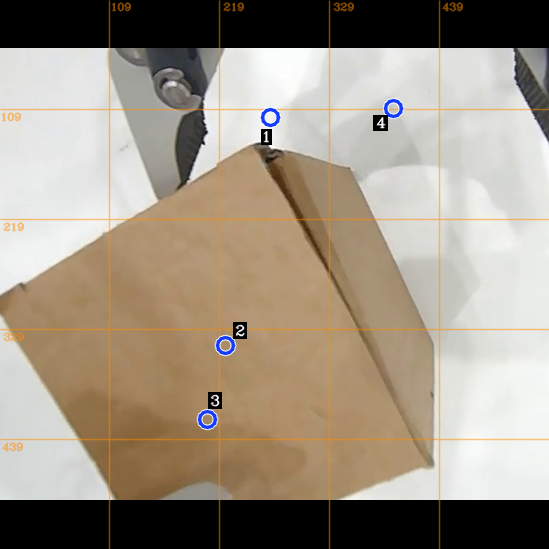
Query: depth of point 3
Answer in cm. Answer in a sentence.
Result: Point 3 is at a depth of 11.5 centimetres.
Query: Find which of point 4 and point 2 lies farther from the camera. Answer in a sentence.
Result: From the camera's viewpoint, the farther of point 4 and point 2 is point 4.
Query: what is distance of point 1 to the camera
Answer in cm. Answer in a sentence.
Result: Measured from the camera, point 1 is 18.2 centimetres away.
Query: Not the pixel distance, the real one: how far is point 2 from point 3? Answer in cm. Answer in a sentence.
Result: The distance separating point 2 and point 3 is roughly 2.0 centimetres.
